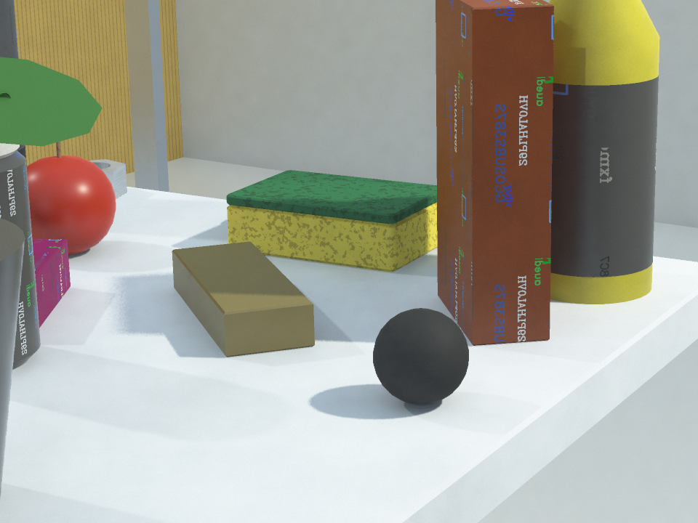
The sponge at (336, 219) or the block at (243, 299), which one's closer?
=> The block.
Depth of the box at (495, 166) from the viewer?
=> 78.0cm.
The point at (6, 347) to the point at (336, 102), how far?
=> 438.5cm.
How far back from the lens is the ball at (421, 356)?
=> 70.6cm.
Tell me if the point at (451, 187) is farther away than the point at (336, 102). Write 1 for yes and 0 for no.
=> 0
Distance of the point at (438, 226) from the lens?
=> 86.8cm.
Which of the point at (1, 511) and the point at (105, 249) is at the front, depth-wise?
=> The point at (1, 511).
